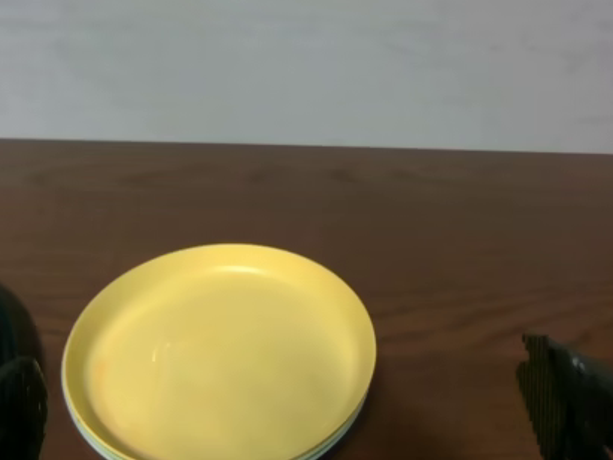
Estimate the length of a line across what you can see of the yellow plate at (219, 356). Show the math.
Physical size ≈ 17.9 cm
Edges: (63, 361), (373, 361)
Apparent size = 373 - 63 = 310 px
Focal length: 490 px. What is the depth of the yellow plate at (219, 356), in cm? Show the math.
Distance from the camera = focal length × physical size / apparent size = 490 × 17.9 / 310 = 28.3 cm
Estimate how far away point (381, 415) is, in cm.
28.1
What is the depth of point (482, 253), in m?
0.43
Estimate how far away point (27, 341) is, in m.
0.32
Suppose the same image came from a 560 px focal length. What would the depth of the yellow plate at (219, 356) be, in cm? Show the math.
Distance from the camera = focal length × physical size / apparent size = 560 × 17.9 / 310 = 32.3 cm
